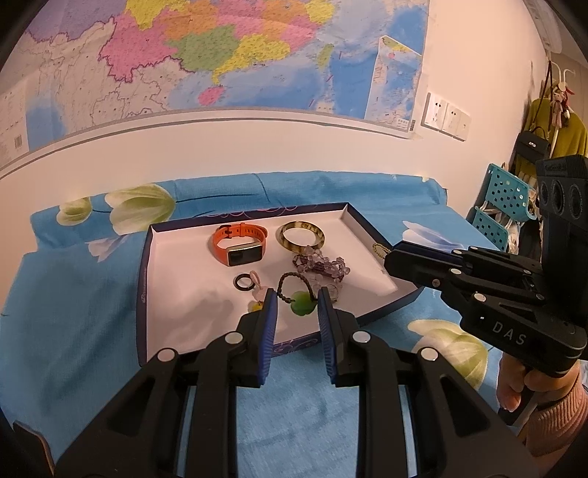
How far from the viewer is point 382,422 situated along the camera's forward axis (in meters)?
0.04

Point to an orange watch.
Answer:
[239, 244]

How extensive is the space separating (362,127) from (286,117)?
156mm

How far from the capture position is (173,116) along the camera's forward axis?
0.26 meters

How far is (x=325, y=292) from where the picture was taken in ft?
0.38

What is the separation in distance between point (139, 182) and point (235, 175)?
0.537 feet

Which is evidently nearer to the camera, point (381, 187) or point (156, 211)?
point (156, 211)

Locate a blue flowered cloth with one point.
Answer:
[74, 294]

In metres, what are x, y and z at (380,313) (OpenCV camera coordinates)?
(0.086, 0.077, 0.210)

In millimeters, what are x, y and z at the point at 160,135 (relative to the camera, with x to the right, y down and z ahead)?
(-200, -150, 268)

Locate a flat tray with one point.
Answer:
[147,279]

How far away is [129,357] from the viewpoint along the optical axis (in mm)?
141

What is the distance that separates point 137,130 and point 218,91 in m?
0.14

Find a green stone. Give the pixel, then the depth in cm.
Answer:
(302,308), 12.5 cm

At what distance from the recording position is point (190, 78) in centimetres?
23.4

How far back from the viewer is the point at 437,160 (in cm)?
52.2

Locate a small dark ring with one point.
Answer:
(242, 282)

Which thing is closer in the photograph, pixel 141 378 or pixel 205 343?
pixel 141 378

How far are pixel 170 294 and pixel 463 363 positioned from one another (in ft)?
1.10

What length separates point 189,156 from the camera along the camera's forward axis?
0.31 metres

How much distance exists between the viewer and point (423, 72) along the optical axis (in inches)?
13.35

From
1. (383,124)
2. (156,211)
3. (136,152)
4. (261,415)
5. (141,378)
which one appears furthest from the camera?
(383,124)

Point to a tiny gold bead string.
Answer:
(379, 248)
